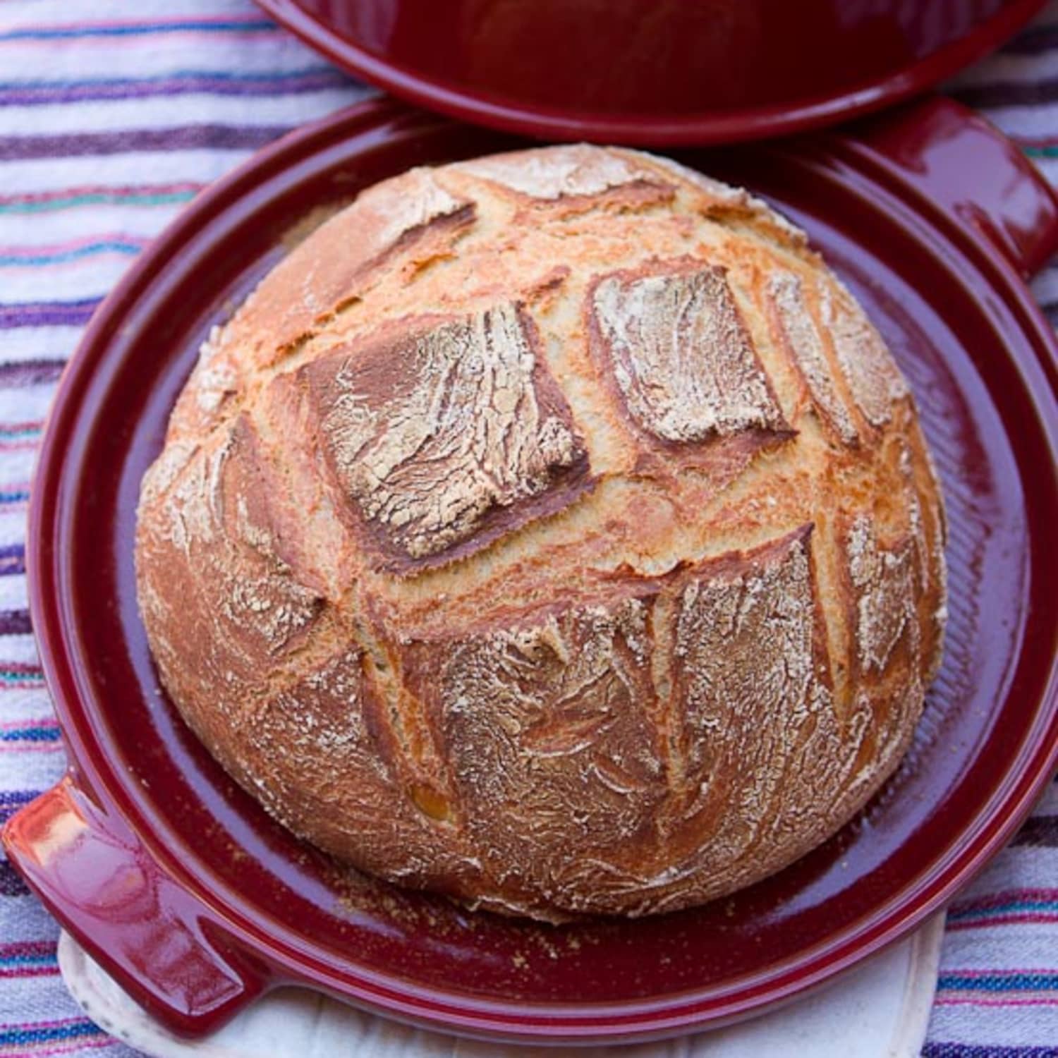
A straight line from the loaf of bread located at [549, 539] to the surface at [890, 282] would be 180 mm long.
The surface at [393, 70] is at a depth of 690 mm.
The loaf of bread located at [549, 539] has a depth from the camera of 584 mm.
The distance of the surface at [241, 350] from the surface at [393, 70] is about 117 mm.
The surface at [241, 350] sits 636 mm from the camera.
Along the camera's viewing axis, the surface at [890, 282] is 697 mm out.
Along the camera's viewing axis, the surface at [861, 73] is 688 mm out.
